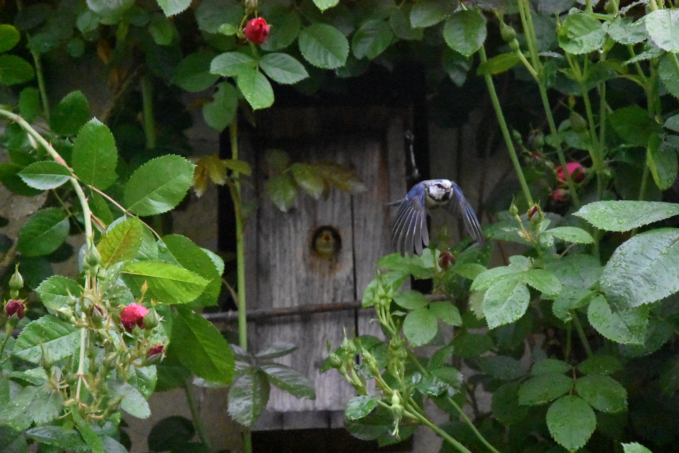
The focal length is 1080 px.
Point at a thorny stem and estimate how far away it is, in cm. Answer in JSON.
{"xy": [506, 131], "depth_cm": 92.3}
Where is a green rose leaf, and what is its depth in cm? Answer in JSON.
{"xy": [164, 281], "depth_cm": 71.7}
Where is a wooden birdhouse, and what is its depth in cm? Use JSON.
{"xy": [319, 247], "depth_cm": 106.7}
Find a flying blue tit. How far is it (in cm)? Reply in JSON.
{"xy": [418, 214], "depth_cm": 95.1}
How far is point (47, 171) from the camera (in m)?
0.797
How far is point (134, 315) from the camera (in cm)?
68.6
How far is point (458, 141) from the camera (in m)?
1.177
